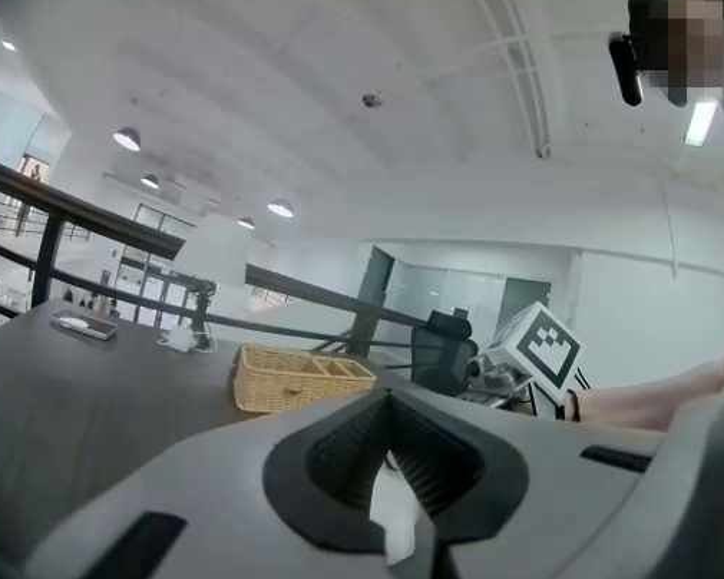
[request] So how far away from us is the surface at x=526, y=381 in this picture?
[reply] 0.4 ft
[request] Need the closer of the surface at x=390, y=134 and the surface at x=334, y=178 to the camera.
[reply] the surface at x=390, y=134
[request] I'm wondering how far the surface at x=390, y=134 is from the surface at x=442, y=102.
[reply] 3.2 ft
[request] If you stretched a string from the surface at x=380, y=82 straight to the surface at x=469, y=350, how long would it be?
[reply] 9.9 ft
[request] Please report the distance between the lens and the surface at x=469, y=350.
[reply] 4.4 ft
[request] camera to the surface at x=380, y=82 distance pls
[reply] 6.5 ft
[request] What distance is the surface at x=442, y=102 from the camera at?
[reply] 6.5 ft
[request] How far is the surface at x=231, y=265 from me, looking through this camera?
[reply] 1.8 ft
